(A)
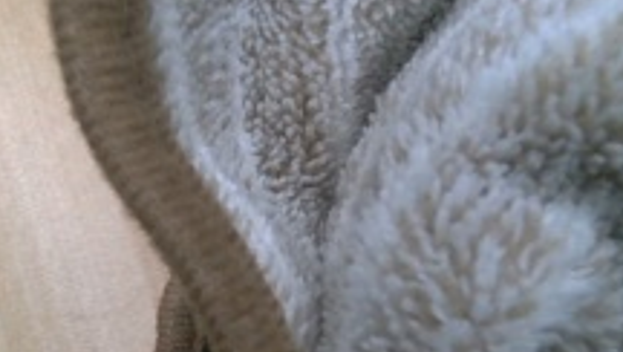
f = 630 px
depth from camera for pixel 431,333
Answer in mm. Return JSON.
{"result_mm": 61}
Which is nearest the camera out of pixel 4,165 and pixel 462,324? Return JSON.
{"result": "pixel 462,324"}
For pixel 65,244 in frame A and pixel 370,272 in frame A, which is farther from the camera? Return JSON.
{"result": "pixel 65,244 in frame A"}
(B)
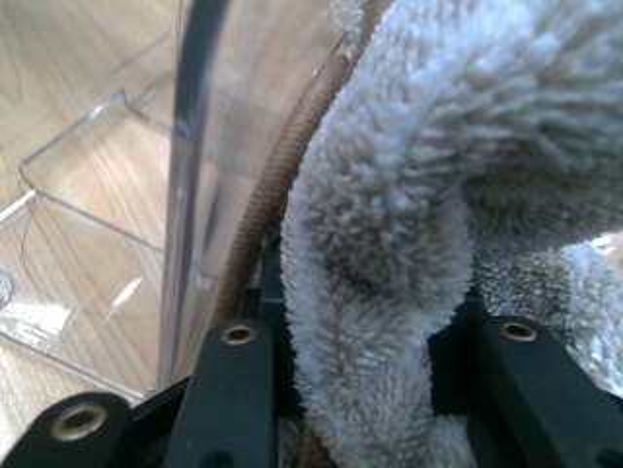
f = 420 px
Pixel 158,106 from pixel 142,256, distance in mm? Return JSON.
{"result_mm": 80}
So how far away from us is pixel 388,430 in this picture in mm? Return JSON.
{"result_mm": 67}
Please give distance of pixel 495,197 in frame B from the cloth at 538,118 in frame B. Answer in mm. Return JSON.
{"result_mm": 14}
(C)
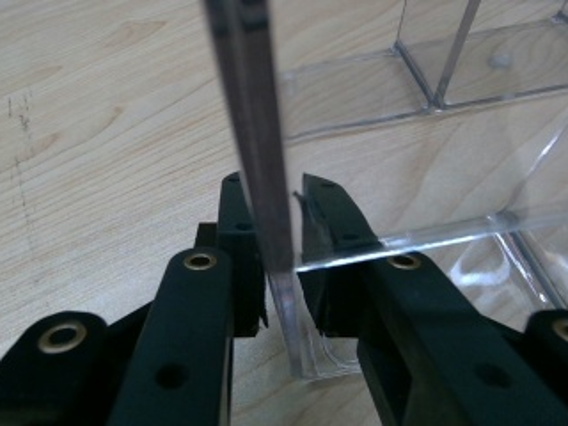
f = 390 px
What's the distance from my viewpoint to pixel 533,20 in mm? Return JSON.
{"result_mm": 207}
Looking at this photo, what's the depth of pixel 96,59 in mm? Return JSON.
{"result_mm": 212}
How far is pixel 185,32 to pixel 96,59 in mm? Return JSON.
{"result_mm": 53}
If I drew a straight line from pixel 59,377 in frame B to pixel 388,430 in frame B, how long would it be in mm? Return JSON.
{"result_mm": 96}
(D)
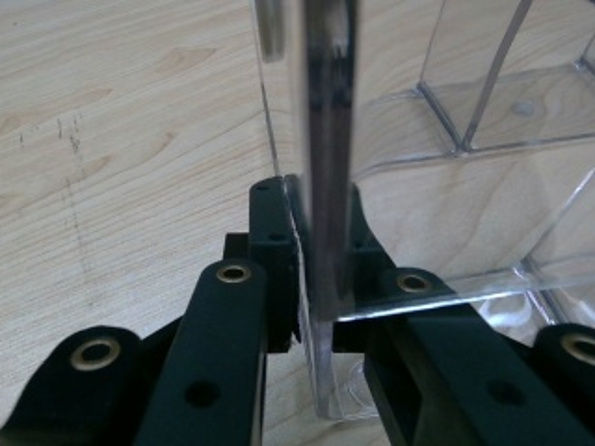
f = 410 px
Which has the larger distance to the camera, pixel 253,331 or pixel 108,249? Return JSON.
{"result": "pixel 108,249"}
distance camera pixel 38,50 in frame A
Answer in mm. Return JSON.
{"result_mm": 133}
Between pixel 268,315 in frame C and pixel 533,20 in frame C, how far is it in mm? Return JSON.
{"result_mm": 207}
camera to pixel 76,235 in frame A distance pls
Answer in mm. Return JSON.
{"result_mm": 119}
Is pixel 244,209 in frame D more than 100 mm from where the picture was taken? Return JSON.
{"result": true}
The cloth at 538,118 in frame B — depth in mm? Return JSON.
{"result_mm": 49}
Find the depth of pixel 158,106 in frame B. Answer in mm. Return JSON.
{"result_mm": 191}
